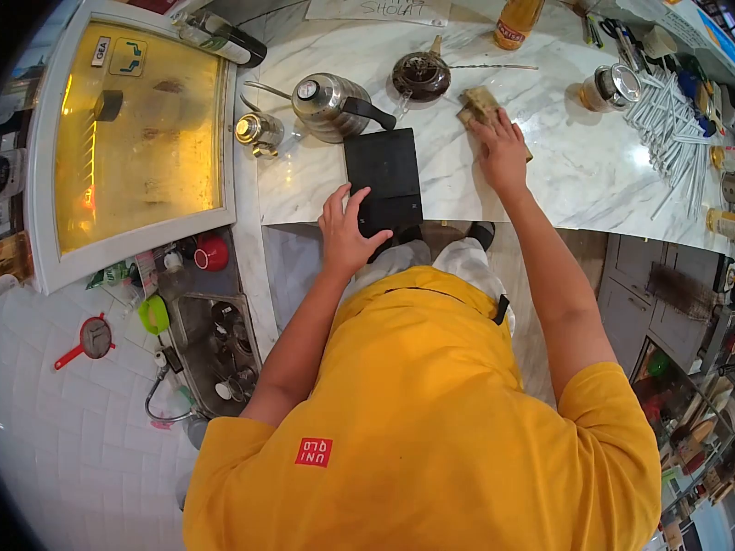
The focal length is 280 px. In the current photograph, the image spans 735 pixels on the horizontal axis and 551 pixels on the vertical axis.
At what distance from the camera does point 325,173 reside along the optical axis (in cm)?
54.0

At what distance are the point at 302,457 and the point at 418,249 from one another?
105.9 cm

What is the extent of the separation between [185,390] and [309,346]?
89.9 cm

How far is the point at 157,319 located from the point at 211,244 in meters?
0.415

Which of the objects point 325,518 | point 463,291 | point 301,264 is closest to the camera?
point 325,518

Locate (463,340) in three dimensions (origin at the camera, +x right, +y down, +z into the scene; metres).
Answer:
(0.111, 0.075, 0.310)

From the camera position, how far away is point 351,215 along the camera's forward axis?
474 millimetres

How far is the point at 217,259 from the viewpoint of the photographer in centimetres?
62.9

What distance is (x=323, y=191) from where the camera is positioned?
554mm

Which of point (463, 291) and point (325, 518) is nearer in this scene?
point (325, 518)

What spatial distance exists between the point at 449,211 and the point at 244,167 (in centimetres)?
45.9

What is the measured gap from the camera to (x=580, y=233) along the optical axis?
114.8cm

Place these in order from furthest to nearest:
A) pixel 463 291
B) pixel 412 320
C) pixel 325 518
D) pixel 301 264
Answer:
pixel 301 264 → pixel 463 291 → pixel 412 320 → pixel 325 518

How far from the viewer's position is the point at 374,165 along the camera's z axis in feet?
1.604

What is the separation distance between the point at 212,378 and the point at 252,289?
59.9 cm

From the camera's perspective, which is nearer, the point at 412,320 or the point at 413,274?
the point at 412,320

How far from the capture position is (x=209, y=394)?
3.165ft

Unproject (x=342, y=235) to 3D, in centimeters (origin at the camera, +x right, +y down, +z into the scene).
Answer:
(-4.3, -6.7, 47.2)

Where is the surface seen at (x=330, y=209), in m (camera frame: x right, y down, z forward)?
(-0.067, -0.116, 0.491)

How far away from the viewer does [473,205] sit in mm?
498

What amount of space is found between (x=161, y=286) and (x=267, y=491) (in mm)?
765

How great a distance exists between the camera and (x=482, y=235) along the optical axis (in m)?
1.273
